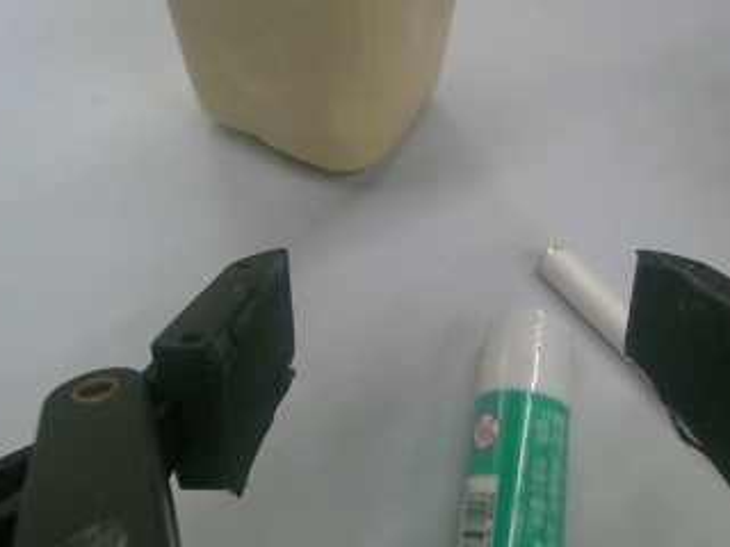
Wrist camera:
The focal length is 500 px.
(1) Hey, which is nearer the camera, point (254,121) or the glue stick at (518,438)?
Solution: The glue stick at (518,438)
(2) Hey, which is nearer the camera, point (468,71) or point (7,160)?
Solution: Point (7,160)
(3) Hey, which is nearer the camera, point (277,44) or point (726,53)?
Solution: Point (277,44)
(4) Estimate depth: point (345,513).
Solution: 13.0cm
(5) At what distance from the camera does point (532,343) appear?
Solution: 13.2cm
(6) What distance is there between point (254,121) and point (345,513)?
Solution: 13.3cm
